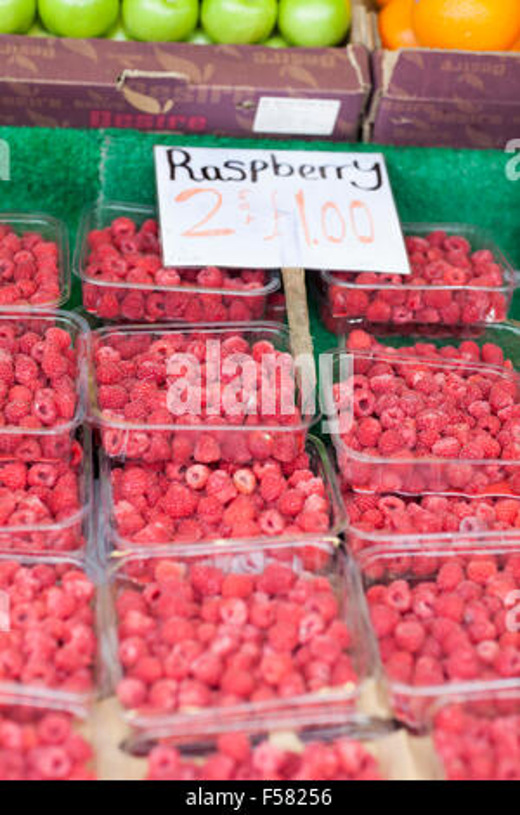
Query: What's the depth of the handwritten price sign near column 278, row 210 in this frame in millimeters? Just the number.
Result: 923
Query: Where along the depth axis is the clear plastic punnet near column 238, row 635, counting from the camera in millimeters? Just the number.
Result: 703
Query: The wooden stick is how far from the camera in millimeters? Just the number.
Result: 886
Query: What's the length of the vector from the handwritten price sign near column 278, row 210 to the clear plastic punnet near column 238, row 635 in millimeters? Just the number.
Result: 334
Query: Quick one: depth of the spot at column 51, row 85 in millimeters? Just the number.
Result: 888
